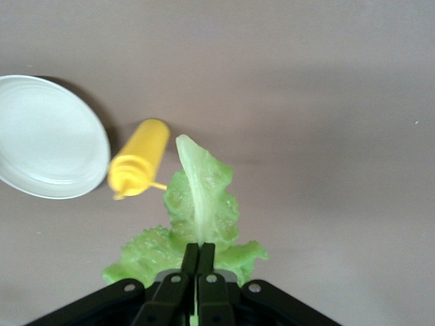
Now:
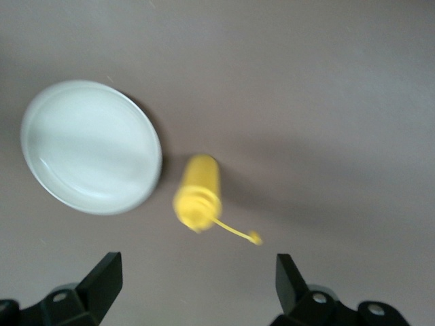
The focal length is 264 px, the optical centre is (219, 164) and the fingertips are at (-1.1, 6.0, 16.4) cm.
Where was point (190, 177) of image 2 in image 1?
[128, 146]
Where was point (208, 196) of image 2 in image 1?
[136, 162]
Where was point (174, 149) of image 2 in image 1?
[120, 121]
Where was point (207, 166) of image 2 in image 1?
[148, 131]
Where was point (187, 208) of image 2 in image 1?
[117, 179]
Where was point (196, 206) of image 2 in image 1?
[126, 175]
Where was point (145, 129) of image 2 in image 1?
[80, 107]
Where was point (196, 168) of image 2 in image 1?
[136, 135]
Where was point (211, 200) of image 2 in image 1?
[141, 165]
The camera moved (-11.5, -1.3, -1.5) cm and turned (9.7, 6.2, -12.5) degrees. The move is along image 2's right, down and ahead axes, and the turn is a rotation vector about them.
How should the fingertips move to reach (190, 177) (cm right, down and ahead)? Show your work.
In image 1: (128, 146)
Lens distortion: small
Corrected for the turn = (128, 146) rotated by (-9.7, -6.2, 12.5) degrees = (97, 167)
Shift in x = 97 - 190 = -93 px
Pixels from centre = 97 - 219 = -122 px
Depth = (focal length * move right - pixels from centre * move ahead) / shift = (264 * (-11.5) - (-122) * (-1.5)) / (-93) = (-3036 - 183) / (-93) = -3219 / (-93) = 34.6 cm
Right of the camera = (x - centre x) * depth / focal length = (190 - 219) * 34.6 / 264 = -3.8 cm
Down from the camera = (y - centre y) * depth / focal length = (177 - 164) * 34.6 / 264 = 1.7 cm
From the fingertips = (right, down, depth) - fingertips = (-3.8, 1.7, 34.6) - (-1.1, 6.0, 16.4) = (-2.7, -4.3, 18.2) cm
Between the fingers? no
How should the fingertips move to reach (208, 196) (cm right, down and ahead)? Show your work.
In image 1: (136, 162)
Lens distortion: small
Corrected for the turn = (136, 162) rotated by (-9.7, -6.2, 12.5) degrees = (100, 185)
Shift in x = 100 - 208 = -108 px
Pixels from centre = 100 - 219 = -119 px
Depth = (focal length * move right - pixels from centre * move ahead) / shift = (264 * (-11.5) - (-119) * (-1.5)) / (-108) = (-3036 - 178.5) / (-108) = -3214.5 / (-108) = 29.8 cm
Right of the camera = (x - centre x) * depth / focal length = (208 - 219) * 29.8 / 264 = -1.2 cm
Down from the camera = (y - centre y) * depth / focal length = (196 - 164) * 29.8 / 264 = 3.6 cm
From the fingertips = (right, down, depth) - fingertips = (-1.2, 3.6, 29.8) - (-1.1, 6.0, 16.4) = (-0.1, -2.4, 13.4) cm
Between the fingers? no
